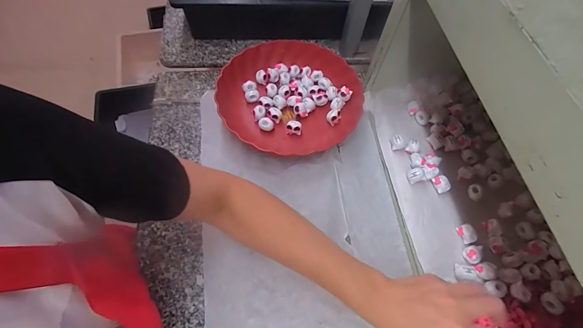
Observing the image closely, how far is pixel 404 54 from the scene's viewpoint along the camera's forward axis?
0.463m

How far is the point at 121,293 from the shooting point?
0.208 m

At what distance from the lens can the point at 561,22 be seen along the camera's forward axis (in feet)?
0.704

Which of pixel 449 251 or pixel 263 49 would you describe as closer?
pixel 449 251

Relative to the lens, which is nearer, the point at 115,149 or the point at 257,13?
the point at 115,149

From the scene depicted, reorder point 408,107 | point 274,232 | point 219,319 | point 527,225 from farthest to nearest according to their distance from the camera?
point 408,107 → point 527,225 → point 219,319 → point 274,232

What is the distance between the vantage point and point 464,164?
465mm

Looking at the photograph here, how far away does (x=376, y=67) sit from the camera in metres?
0.491

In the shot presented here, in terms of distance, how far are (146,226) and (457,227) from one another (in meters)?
0.451

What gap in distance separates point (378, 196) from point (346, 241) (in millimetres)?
93

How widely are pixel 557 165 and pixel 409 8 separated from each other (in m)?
0.296

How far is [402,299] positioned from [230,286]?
215mm

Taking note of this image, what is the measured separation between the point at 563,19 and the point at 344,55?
1.347 feet

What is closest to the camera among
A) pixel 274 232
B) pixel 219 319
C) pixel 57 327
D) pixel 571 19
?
pixel 57 327

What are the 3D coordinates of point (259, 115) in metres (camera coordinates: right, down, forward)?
(-0.054, -0.083, 0.492)

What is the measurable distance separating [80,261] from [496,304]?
14.33 inches

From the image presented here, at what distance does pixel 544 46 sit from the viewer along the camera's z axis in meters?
0.202

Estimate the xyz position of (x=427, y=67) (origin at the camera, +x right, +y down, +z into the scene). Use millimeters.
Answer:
(228, -162, 475)

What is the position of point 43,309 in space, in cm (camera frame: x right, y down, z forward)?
(-14.2, 8.3, 16.6)

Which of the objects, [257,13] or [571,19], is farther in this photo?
[257,13]

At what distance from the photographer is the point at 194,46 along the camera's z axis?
1.905 ft

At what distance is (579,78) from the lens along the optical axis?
0.188 m

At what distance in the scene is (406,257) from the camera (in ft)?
1.338
